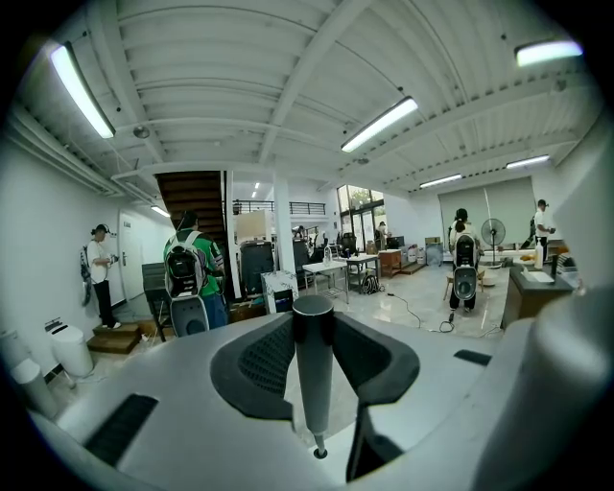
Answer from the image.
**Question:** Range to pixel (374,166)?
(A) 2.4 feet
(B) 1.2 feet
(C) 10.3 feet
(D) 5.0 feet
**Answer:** C

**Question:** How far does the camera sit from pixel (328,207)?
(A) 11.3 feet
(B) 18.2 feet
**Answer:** B

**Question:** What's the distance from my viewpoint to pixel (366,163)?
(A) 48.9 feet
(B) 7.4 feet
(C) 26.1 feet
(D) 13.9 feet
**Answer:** B

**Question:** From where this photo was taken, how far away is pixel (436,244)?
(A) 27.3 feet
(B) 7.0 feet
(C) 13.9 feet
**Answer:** C

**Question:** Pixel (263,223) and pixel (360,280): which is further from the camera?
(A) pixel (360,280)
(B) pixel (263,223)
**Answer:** B

